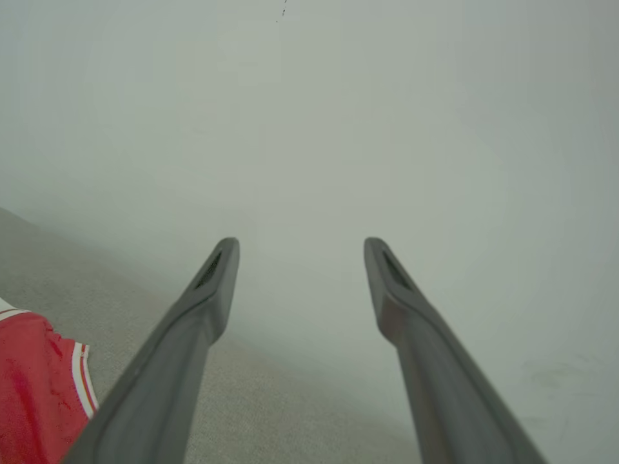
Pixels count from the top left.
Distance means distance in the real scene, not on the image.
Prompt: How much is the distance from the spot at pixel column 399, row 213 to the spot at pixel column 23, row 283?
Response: About 55.5 centimetres, straight-line.

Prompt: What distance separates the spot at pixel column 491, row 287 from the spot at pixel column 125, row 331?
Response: Just about 55.5 centimetres.

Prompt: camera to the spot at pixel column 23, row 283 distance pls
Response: Somewhere near 38.4 centimetres.

